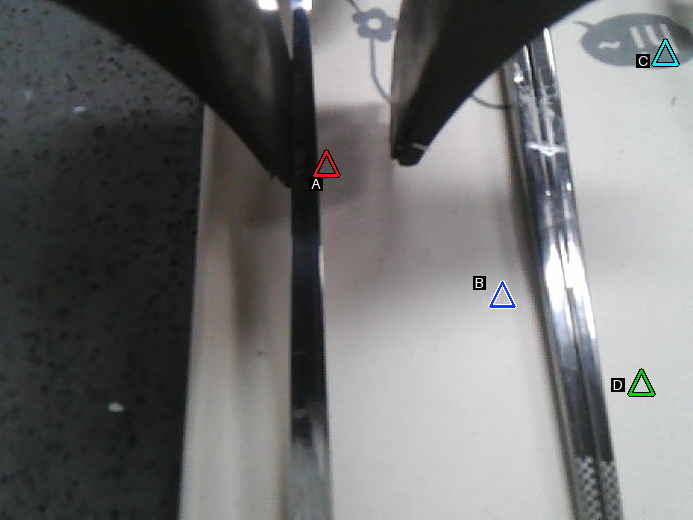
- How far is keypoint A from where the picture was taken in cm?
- 13.0 cm
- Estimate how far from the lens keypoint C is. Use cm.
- 14.3 cm
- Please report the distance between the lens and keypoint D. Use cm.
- 11.6 cm
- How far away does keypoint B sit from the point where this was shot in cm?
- 12.2 cm
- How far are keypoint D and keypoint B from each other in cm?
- 3.4 cm
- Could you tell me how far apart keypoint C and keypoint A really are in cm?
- 9.6 cm
